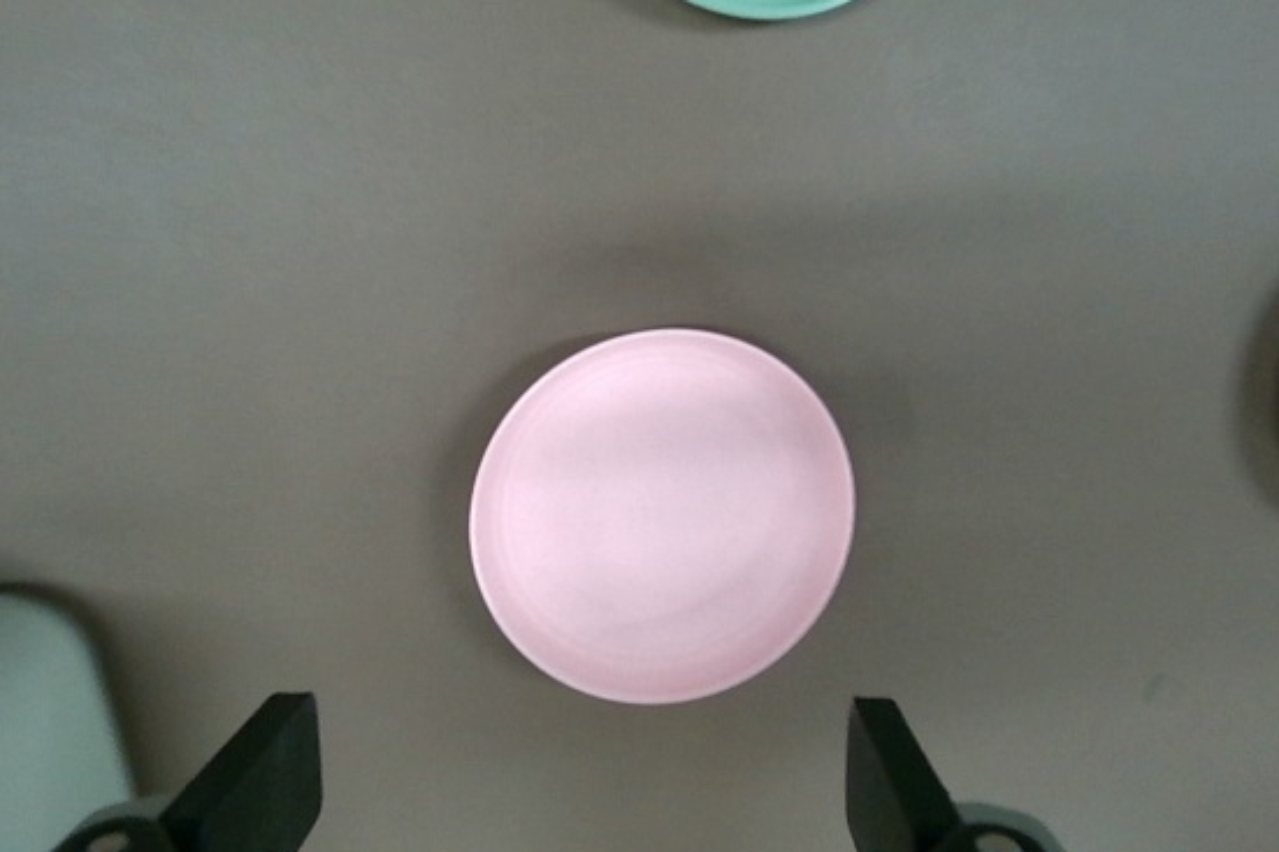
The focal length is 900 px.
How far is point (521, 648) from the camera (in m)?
0.462
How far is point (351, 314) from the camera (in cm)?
43.3
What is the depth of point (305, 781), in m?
0.149
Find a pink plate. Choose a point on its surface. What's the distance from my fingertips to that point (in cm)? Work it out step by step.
Where the fingertips would meet: at (582, 751), depth ≈ 16.4 cm
Pink plate: at (665, 493), depth ≈ 47.9 cm
Forward = object depth - fingertip depth = 47.9 - 16.4 = 31.5 cm
Right of the fingertips ≈ 2.4 cm
Down from the fingertips ≈ -1.9 cm
Distance = √(forward² + right² + down²) = √(31.5² + 2.4² + (-1.9)²) = 31.6 cm
